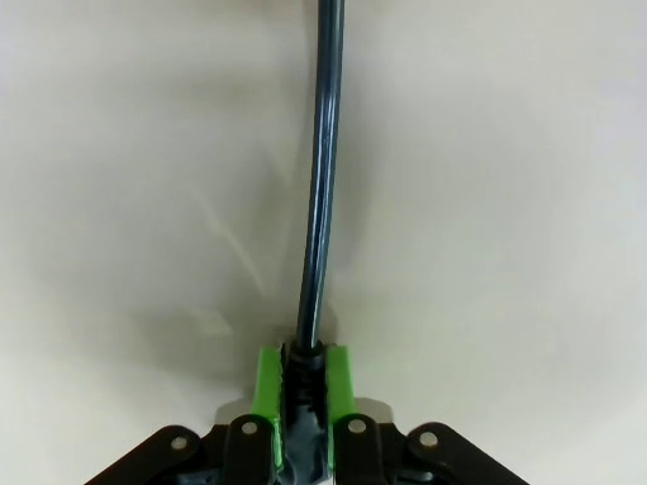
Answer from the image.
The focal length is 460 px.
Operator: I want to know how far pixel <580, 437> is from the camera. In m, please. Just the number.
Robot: 0.207
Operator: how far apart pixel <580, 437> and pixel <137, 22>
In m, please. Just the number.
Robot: 0.271
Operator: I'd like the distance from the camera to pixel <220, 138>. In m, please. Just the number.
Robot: 0.129
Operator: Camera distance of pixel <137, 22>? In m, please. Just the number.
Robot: 0.112
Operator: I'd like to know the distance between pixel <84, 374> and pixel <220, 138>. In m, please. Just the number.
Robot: 0.114
